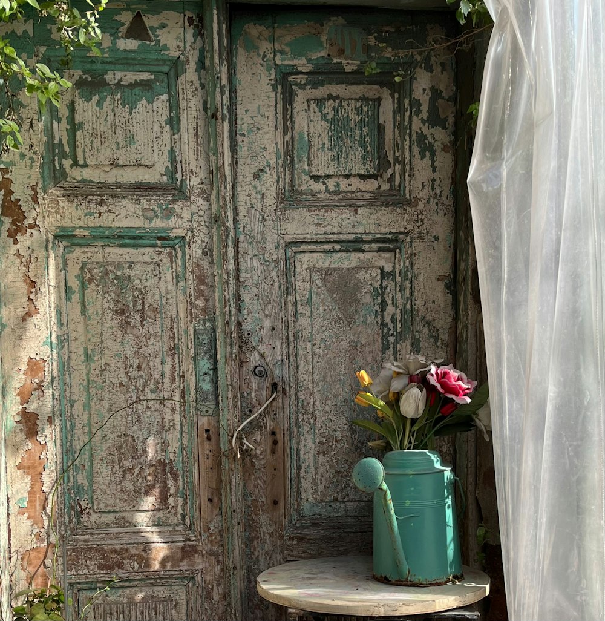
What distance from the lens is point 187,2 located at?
213 cm

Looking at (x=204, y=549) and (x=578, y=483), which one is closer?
(x=578, y=483)

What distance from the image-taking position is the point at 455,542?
1.88 m

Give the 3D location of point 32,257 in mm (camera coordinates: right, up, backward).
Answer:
(-763, 149, -2090)

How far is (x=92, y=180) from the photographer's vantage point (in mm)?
2115

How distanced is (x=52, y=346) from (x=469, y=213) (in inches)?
49.4

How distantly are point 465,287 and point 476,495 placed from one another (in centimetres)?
60

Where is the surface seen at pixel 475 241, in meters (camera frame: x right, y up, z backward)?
(0.38, 0.15, -1.63)

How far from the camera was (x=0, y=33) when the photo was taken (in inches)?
81.2

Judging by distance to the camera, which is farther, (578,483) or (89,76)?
(89,76)

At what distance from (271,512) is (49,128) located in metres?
1.28

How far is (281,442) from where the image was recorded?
7.13 ft

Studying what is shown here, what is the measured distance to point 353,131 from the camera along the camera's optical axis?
85.7 inches

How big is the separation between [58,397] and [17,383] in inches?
4.7

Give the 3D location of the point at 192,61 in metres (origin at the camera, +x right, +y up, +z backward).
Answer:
(-0.32, 0.72, -2.13)

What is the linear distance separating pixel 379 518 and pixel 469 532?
42 centimetres

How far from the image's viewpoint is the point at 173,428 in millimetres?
2145

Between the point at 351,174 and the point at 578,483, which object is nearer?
the point at 578,483

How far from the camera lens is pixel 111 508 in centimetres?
212

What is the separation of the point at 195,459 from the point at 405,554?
67 centimetres

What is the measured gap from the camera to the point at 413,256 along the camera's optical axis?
2.20m
